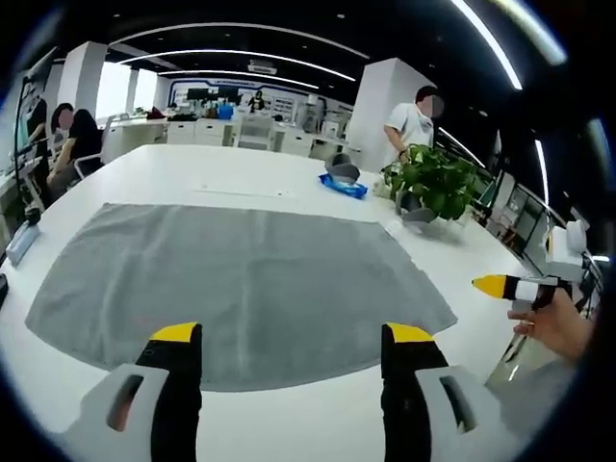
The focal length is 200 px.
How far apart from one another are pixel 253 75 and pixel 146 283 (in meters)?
6.66

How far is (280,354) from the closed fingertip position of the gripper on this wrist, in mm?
97

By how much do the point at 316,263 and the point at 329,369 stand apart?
0.18 metres

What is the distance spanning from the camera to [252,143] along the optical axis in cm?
247.3

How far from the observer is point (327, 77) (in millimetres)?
4798

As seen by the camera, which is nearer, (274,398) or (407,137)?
(274,398)

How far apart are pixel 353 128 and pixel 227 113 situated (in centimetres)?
231.0

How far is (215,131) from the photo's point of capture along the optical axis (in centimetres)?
221.5

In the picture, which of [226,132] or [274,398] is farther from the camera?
[226,132]

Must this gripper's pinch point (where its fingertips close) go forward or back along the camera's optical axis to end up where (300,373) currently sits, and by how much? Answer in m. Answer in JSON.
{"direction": "forward", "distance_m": 0.045}

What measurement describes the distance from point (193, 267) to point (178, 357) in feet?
0.68

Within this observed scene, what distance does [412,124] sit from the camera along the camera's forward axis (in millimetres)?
1214

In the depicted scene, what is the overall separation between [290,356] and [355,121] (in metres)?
4.04

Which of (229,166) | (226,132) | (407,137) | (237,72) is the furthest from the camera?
(237,72)

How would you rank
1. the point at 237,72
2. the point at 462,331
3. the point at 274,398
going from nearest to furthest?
the point at 274,398 < the point at 462,331 < the point at 237,72

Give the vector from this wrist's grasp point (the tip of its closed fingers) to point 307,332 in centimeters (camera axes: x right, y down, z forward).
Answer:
(1.1, 6.2, 9.2)

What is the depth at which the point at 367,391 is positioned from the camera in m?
0.16

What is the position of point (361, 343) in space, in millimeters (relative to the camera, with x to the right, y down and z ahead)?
(74, 132, 215)

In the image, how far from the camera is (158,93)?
12.738 feet

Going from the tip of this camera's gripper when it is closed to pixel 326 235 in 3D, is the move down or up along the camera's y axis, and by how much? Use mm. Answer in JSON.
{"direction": "up", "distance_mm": 48}

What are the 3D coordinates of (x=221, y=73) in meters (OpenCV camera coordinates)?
(-2.348, -4.794, 4.352)

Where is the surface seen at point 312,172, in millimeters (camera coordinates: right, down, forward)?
(49, -255, 822)

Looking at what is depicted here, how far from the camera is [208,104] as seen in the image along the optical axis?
4.51 meters

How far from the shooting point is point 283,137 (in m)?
2.53

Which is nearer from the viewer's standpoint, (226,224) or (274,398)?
(274,398)

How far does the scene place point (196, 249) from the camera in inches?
11.18

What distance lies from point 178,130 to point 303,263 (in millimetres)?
2735
